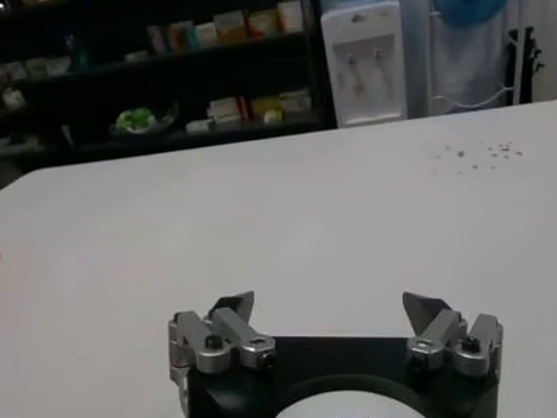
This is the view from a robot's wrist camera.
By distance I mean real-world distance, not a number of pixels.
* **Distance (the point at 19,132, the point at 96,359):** 104 inches
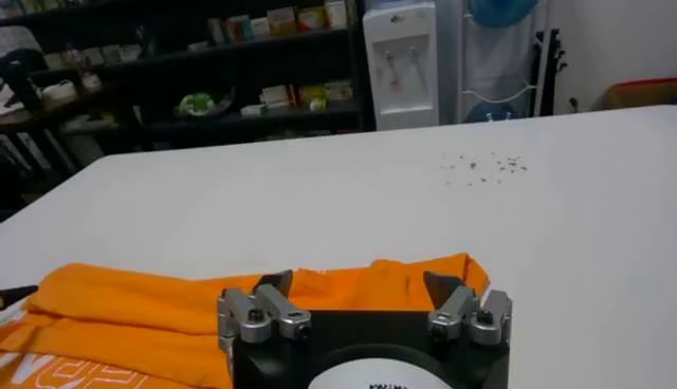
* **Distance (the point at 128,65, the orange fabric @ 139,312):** 77 inches
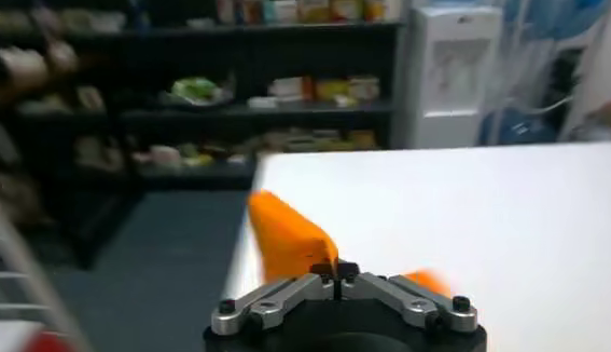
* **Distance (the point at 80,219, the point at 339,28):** 62 inches
